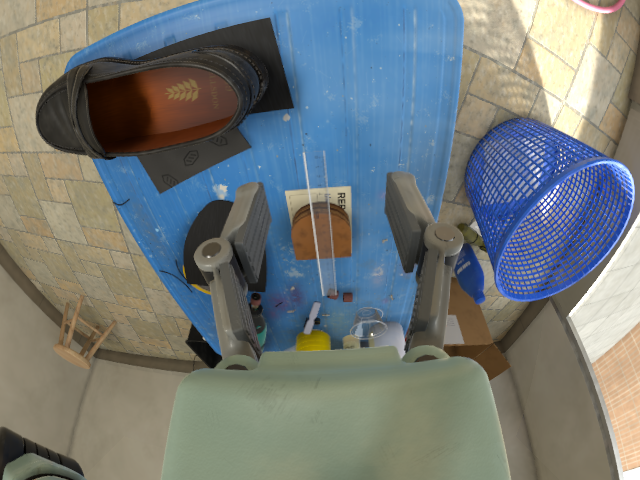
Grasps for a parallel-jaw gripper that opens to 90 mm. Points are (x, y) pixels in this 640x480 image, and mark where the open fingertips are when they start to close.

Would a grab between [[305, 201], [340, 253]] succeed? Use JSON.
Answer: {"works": true}

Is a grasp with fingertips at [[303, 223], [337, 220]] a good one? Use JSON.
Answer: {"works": false, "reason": "too_narrow"}

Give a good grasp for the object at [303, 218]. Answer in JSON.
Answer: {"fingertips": [[283, 230], [358, 225]]}

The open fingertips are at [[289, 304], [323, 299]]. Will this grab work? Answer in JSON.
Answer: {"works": false, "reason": "slips"}

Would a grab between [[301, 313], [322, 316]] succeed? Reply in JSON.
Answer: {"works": true}

